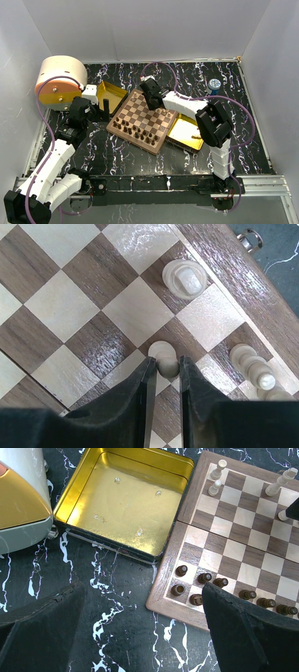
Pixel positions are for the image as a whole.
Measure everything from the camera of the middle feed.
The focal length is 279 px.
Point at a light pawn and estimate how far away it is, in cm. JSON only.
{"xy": [164, 353], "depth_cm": 16.1}
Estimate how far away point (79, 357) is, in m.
0.164
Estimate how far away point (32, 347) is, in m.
0.160
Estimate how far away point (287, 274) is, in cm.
18.8
